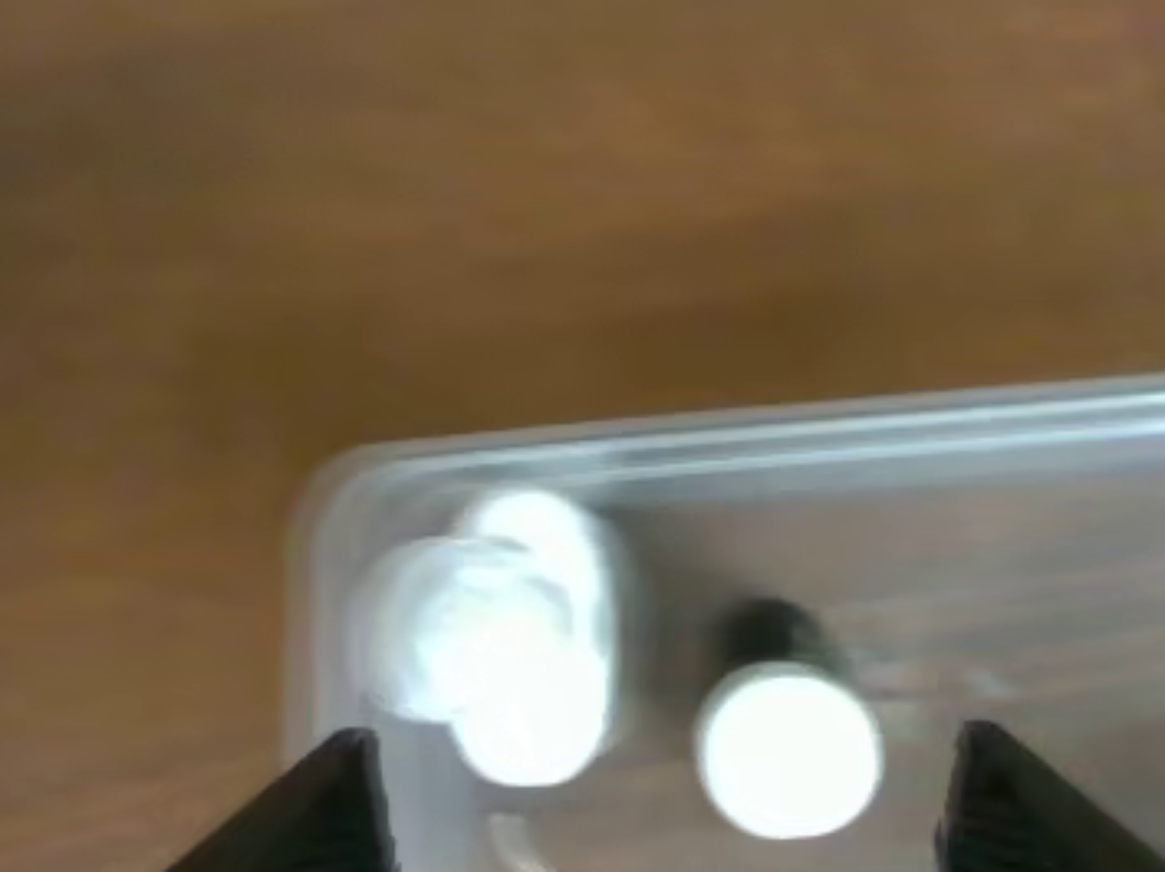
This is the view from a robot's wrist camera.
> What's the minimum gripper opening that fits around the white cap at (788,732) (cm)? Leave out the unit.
3.4
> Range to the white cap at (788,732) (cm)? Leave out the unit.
19.7
